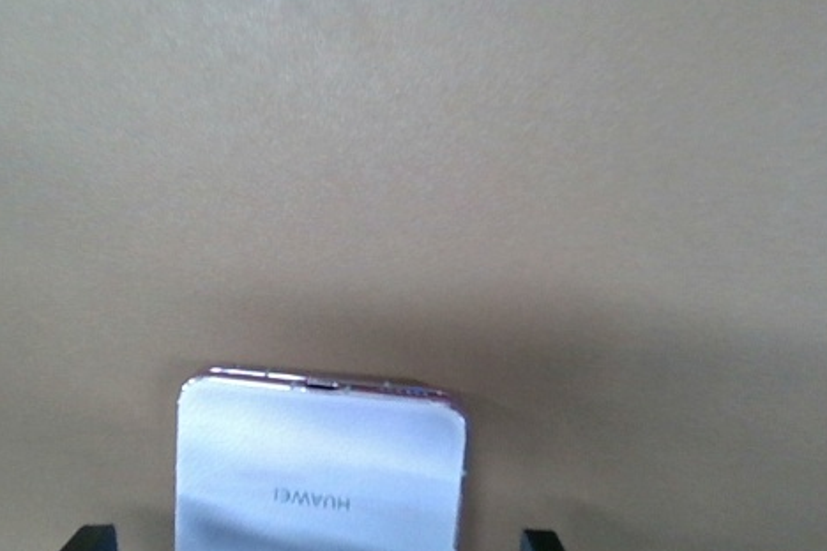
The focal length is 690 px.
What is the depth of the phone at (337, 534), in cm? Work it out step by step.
Real span: about 7.1 cm
Endpoints: (176, 521), (454, 545)
Span in pixels = sqrt((454 - 176)^2 + (545 - 521)^2) = 279 px
Depth = focal length * real span / span in pixels = 690 * 7.1 / 279 = 17.6 cm
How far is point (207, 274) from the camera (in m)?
0.185
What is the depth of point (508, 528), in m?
0.190
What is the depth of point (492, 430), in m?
0.186
